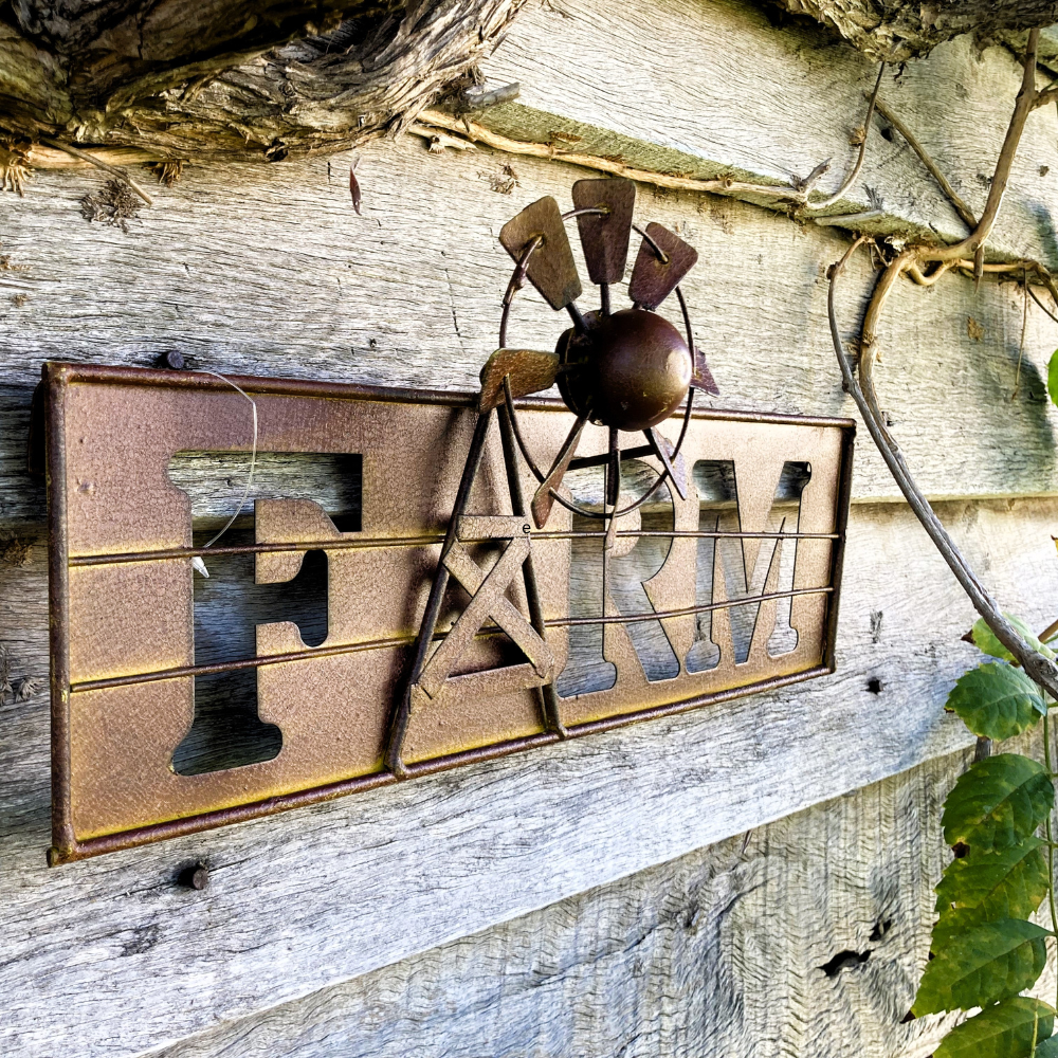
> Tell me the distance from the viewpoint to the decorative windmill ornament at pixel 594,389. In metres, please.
around 0.57 m
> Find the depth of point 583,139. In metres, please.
around 0.69 m
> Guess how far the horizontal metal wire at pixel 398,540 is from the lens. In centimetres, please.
around 61 cm
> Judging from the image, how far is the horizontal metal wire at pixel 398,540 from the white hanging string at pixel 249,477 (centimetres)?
around 7 cm
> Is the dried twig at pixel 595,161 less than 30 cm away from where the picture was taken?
nope
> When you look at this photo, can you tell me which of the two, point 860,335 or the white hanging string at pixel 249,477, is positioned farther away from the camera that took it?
point 860,335
